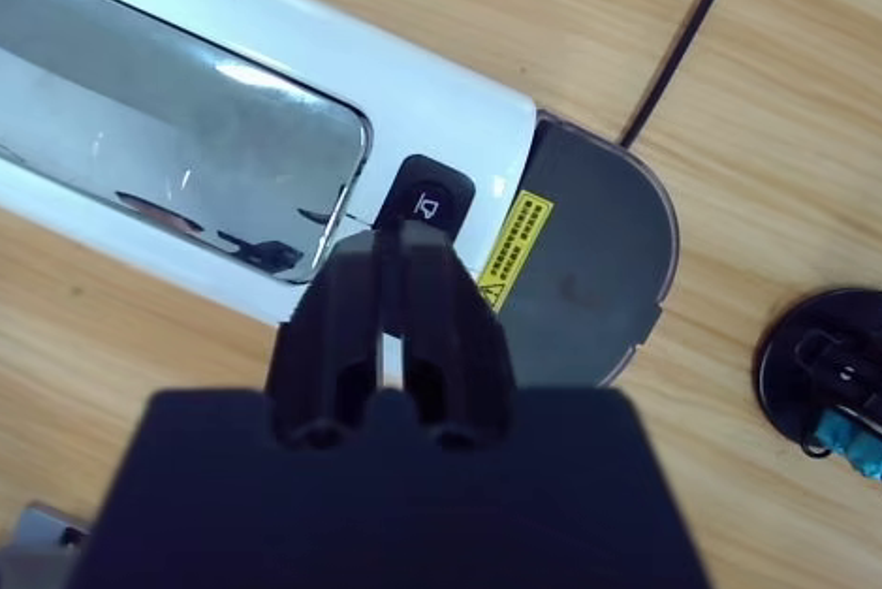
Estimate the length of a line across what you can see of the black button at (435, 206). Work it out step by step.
Physical span ≈ 2.0 cm
Opposite edges: (392, 188), (463, 219)
Span in the image = sqrt((463 - 392)^2 + (219 - 188)^2) = 77 px
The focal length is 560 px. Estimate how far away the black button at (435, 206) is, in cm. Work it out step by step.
Distance = focal length * physical span / span in the image = 560 * 2.0 / 77 = 14.5 cm
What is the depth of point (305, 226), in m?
0.145
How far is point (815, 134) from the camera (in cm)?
34.2
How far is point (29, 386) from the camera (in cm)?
39.9
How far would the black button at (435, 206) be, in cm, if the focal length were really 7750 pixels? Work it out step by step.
Distance = focal length * physical span / span in the image = 7750 * 2.0 / 77 = 201.3 cm
